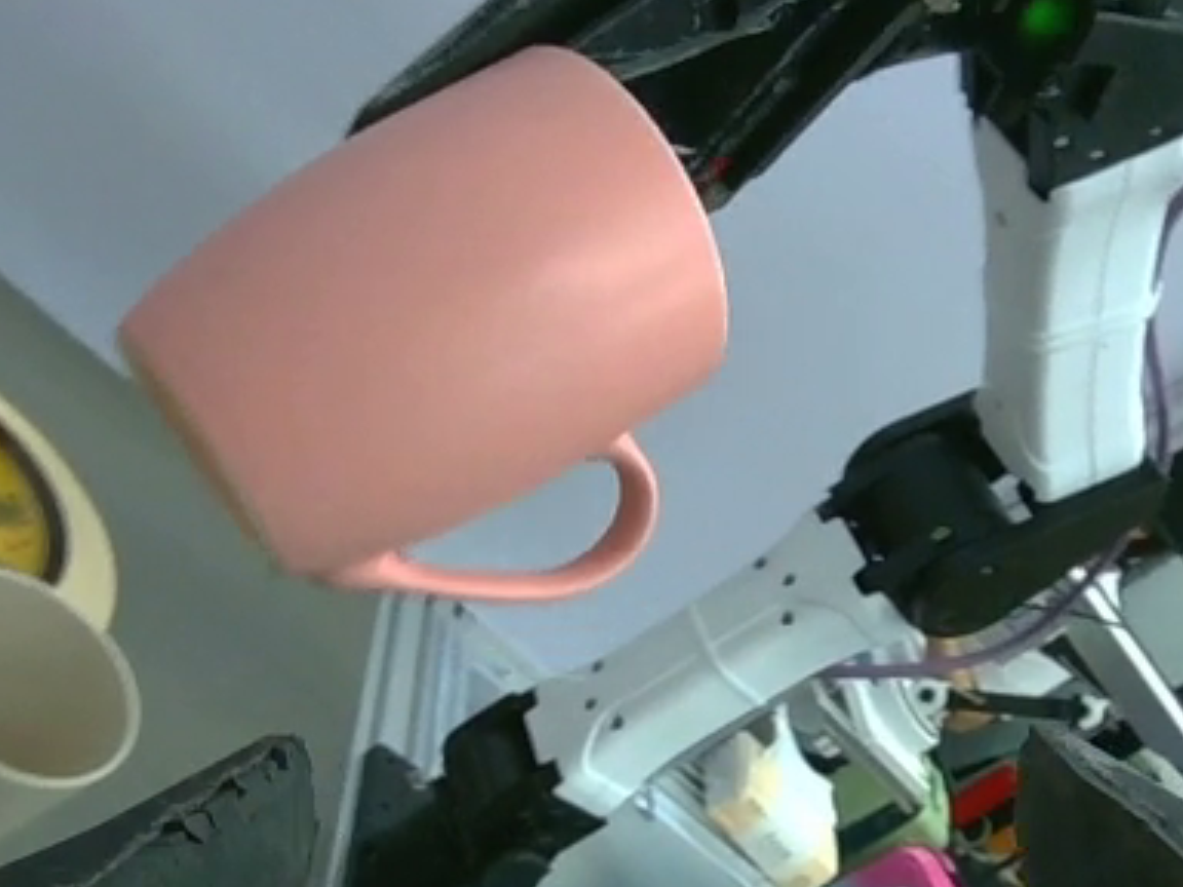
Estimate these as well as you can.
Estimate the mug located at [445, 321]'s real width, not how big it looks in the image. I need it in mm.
Around 105 millimeters.
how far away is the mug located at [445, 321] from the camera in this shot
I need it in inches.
Around 8.4 inches.
